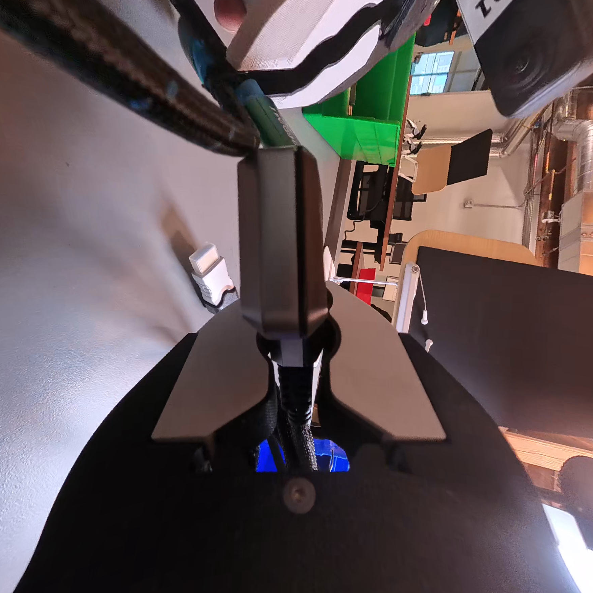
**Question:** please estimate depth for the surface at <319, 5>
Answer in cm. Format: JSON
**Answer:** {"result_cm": 9.2}

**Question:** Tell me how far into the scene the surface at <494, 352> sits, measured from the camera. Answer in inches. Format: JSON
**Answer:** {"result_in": 18.3}

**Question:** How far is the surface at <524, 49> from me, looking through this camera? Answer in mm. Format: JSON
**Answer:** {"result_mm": 138}

